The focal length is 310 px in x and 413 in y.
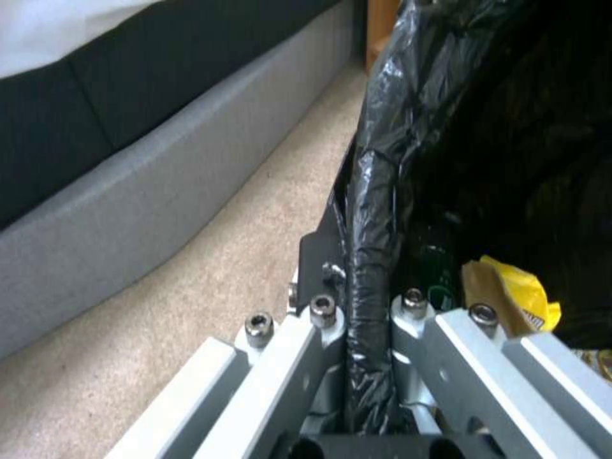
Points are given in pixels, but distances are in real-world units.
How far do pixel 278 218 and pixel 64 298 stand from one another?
377mm

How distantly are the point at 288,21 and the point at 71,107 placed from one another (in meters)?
0.417

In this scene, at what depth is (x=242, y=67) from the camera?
59.7 cm

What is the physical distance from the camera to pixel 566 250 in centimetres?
22.6

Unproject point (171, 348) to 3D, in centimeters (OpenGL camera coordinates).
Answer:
(-21.3, -13.8, -49.3)

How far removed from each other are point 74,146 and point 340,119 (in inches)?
22.39

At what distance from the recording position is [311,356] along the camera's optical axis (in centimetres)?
8.6

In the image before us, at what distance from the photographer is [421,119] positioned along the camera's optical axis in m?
0.107

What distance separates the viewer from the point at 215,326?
0.507 meters

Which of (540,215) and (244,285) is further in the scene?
(244,285)

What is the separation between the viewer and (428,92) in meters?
0.106

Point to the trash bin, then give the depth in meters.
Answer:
[383,141], 0.104 meters

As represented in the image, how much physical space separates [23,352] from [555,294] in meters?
0.722

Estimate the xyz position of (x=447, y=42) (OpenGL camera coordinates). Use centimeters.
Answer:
(4.8, 4.9, -10.6)

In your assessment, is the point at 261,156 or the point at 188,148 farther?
the point at 261,156

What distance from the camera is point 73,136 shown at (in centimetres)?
42.8

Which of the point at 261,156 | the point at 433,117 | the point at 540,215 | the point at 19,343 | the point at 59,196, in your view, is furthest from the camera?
the point at 261,156

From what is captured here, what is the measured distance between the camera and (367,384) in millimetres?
90
